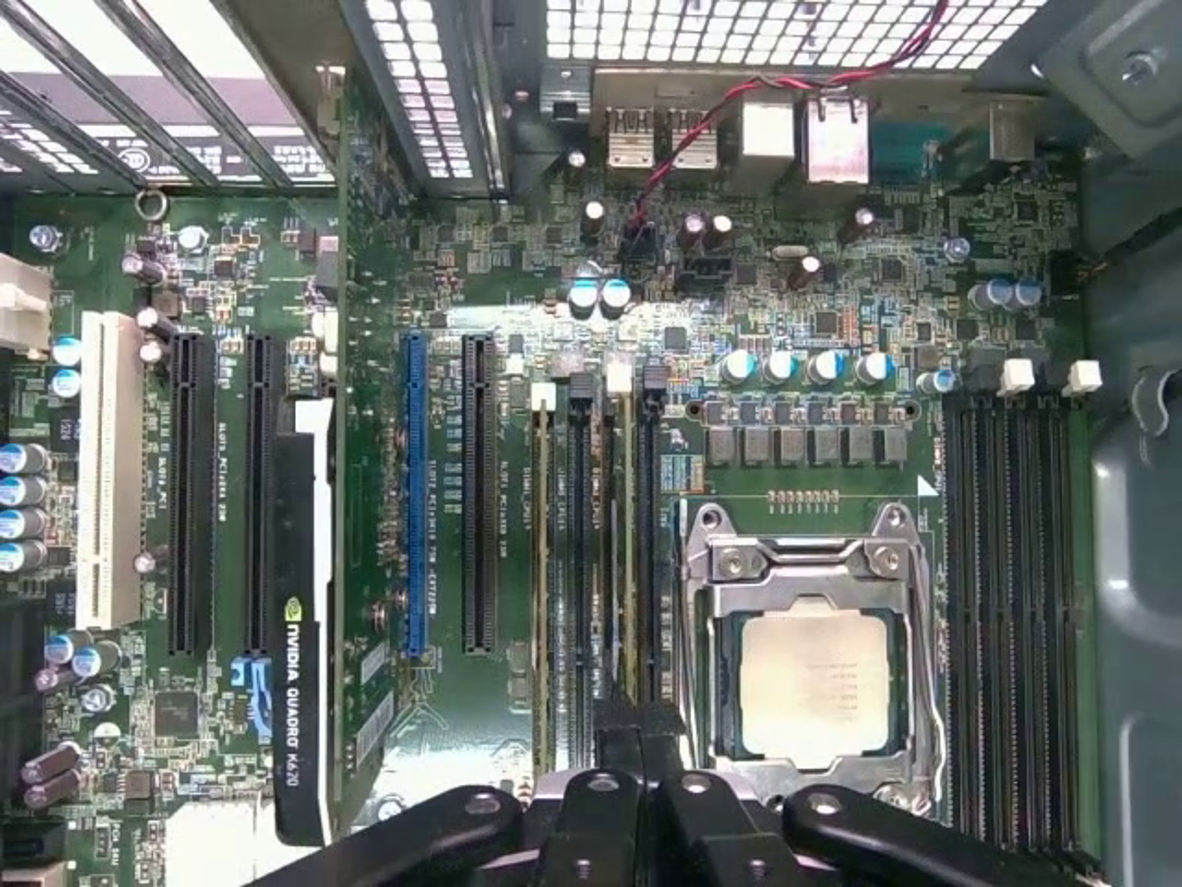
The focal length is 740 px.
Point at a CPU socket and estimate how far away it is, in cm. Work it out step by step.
Location: (808, 679)
Endpoints: (680, 661), (935, 658)
Apparent size = sqrt((935 - 680)^2 + (661 - 658)^2) = 255 px
Physical size ≈ 7.5 cm
Distance from the camera = focal length * physical size / apparent size = 740 * 7.5 / 255 = 21.8 cm
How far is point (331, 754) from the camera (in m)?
0.142
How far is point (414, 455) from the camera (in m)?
0.208
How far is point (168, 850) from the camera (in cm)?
19.5
